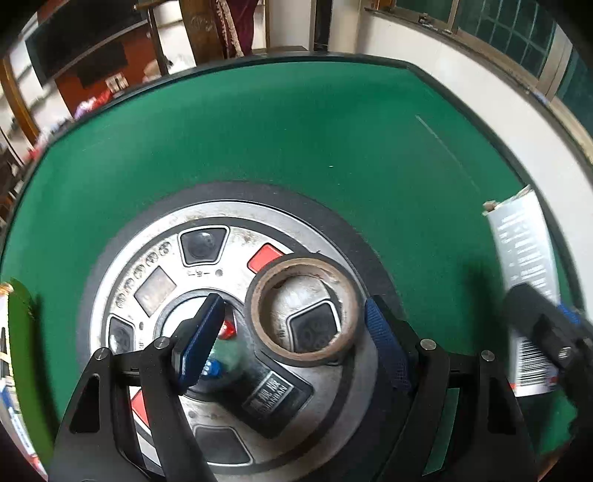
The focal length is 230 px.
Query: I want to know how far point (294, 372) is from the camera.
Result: 4.4 in
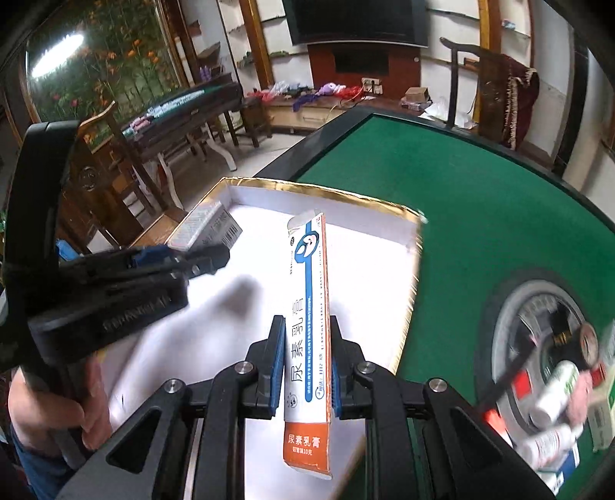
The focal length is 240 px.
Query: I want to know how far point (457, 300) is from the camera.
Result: 7.4 in
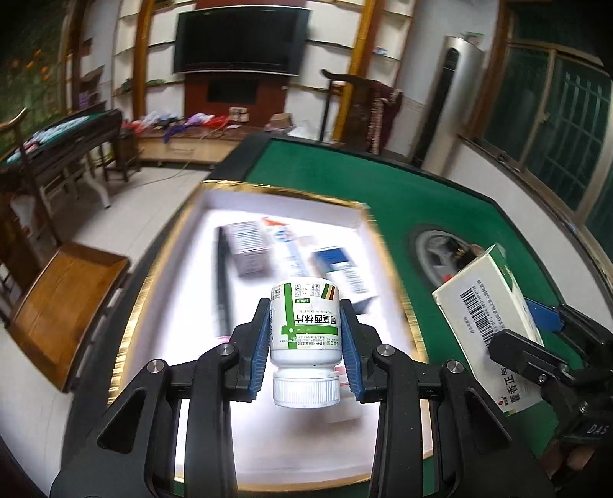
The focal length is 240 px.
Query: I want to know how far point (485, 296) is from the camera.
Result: 4.1 in
